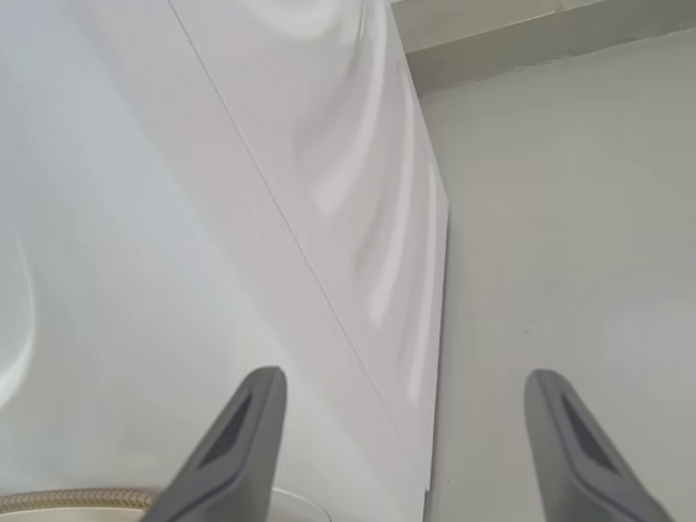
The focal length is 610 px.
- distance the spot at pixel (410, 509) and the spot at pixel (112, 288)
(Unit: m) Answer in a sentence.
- A straight line from the spot at pixel (410, 509) to the spot at pixel (112, 288) would be 0.264 m long.
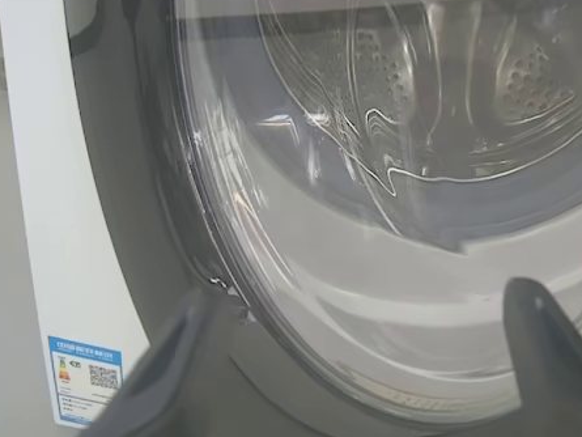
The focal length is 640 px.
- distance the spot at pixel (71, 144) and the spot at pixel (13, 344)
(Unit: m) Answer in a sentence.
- A straight line from the spot at pixel (71, 144) to the spot at pixel (13, 344) would be 0.388 m long.
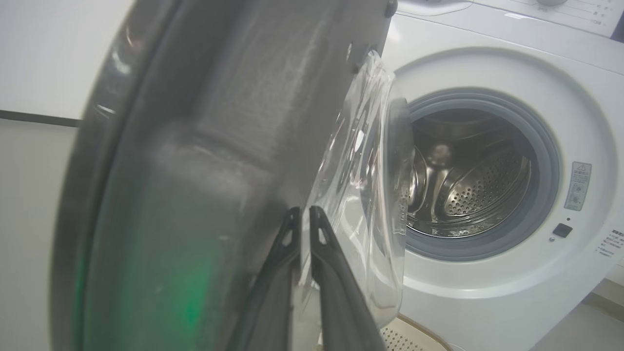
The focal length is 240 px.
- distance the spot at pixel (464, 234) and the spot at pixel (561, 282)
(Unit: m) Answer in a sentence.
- A straight line from the spot at pixel (464, 234) to the spot at pixel (561, 282) would be 0.176 m long.
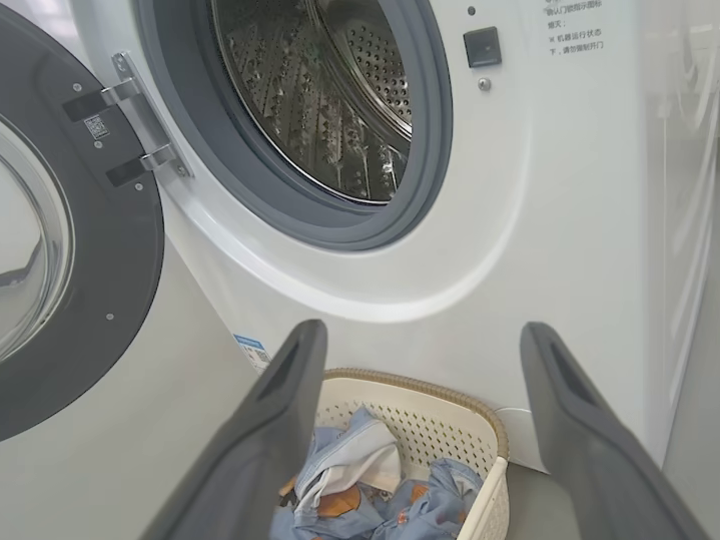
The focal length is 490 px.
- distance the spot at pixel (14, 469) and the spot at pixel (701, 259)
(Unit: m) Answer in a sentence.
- A straight line from the spot at pixel (14, 469) to the spot at pixel (701, 259) would be 1.163 m long.
